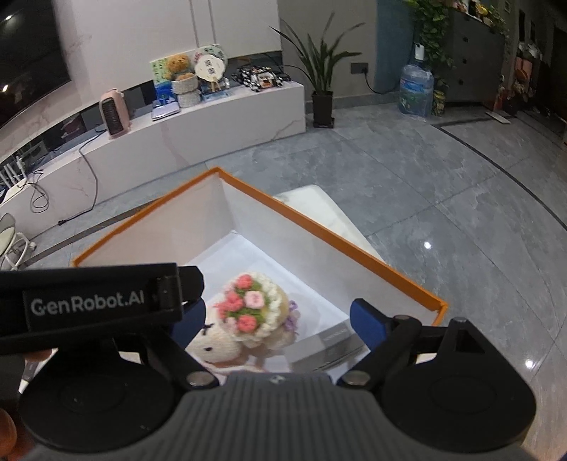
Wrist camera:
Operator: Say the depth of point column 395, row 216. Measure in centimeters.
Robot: 97.0 cm.
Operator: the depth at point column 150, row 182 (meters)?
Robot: 1.290 m.
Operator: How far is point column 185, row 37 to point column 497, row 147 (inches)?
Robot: 85.3 in.
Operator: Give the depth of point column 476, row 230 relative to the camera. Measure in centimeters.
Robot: 87.8 cm.
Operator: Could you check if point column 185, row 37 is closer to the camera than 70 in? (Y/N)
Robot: Y.
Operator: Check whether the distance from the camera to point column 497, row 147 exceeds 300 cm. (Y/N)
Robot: N.
